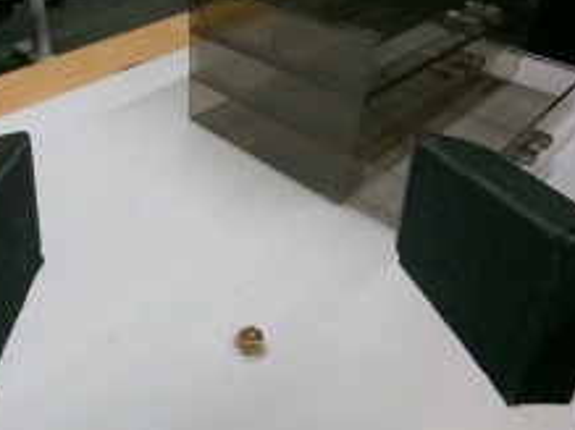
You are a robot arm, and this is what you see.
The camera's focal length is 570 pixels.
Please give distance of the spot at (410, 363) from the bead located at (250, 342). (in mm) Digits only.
71
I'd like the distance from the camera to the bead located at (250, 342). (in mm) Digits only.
258
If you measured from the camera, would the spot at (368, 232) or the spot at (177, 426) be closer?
spot at (177, 426)
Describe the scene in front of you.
Two dark gripper jaws reach in from the left and right over a white surface, with a small shiny golden-brown object lying on it. Behind them is a smoky, see-through plastic unit with stacked compartments, and a wooden edge shows in the upper left.
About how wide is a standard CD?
A standard CD is about 12 centimetres across.
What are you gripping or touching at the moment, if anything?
Nothing; your jaws are empty.
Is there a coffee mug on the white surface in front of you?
No, there is no coffee mug there.
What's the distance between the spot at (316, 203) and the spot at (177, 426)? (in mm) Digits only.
166
